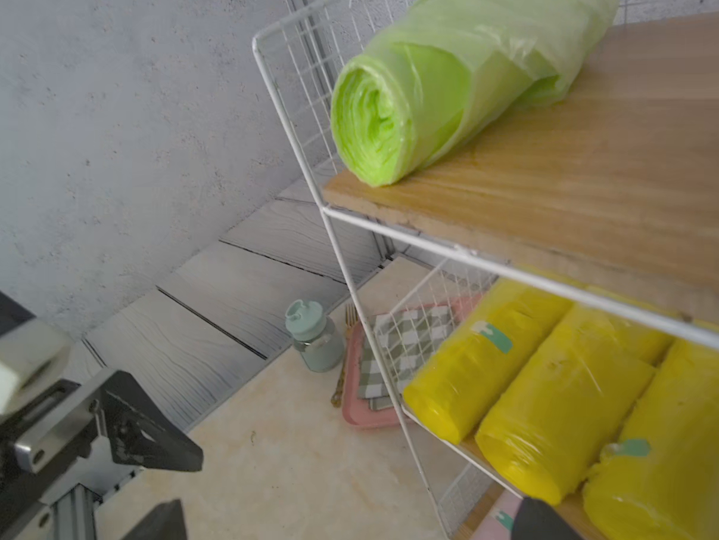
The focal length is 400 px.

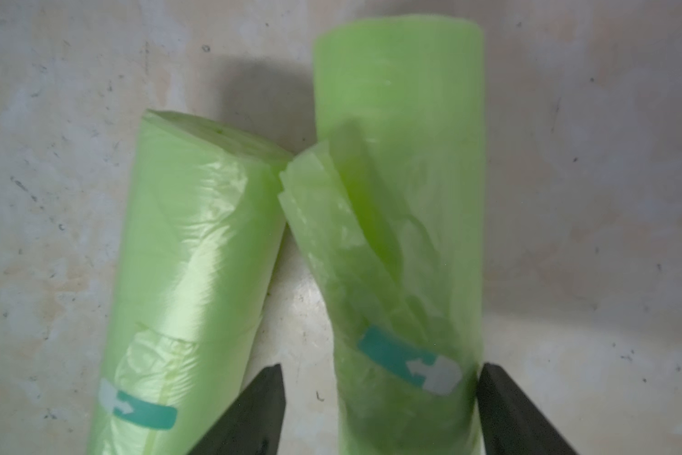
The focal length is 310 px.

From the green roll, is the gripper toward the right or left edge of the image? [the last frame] right
